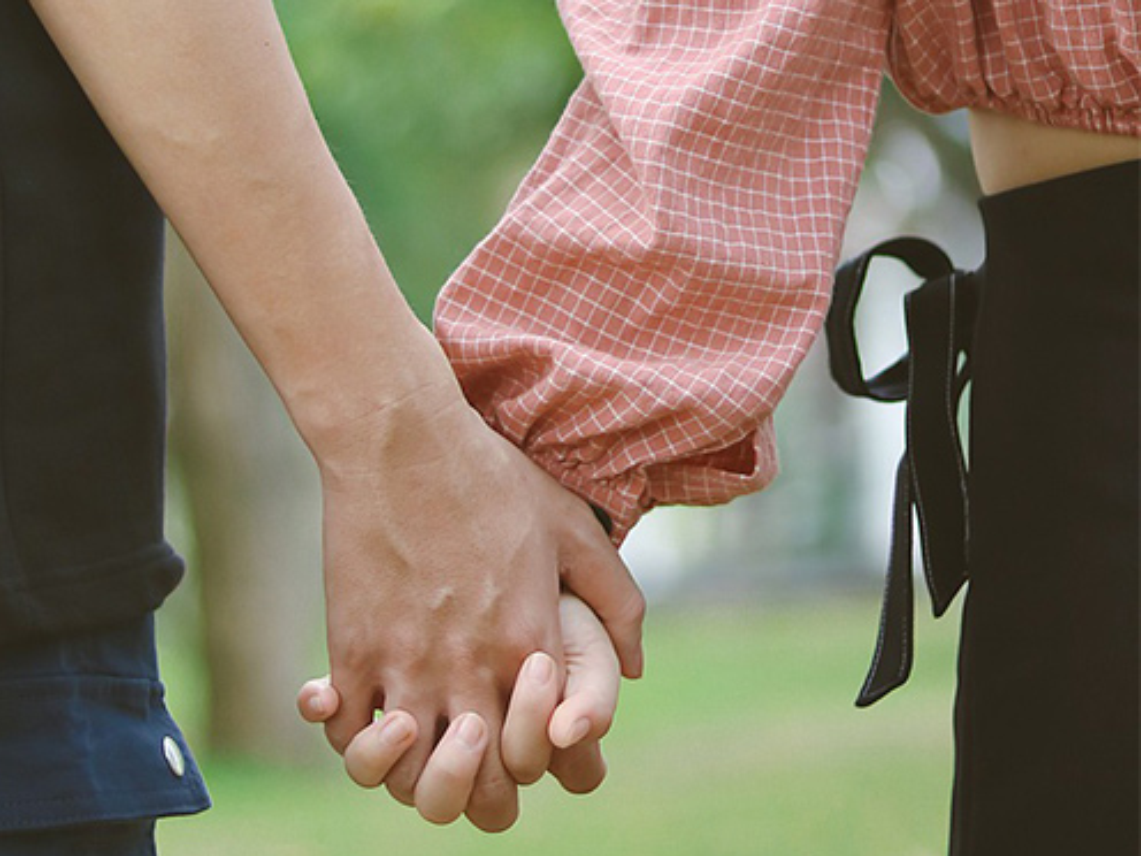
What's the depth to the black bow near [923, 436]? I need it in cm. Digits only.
117
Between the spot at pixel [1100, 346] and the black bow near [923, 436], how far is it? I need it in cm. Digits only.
11
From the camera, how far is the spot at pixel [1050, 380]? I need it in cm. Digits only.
110
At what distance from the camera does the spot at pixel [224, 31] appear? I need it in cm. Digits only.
97
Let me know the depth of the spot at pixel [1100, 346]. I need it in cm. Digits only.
108
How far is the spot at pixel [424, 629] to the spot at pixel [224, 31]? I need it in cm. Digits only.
22
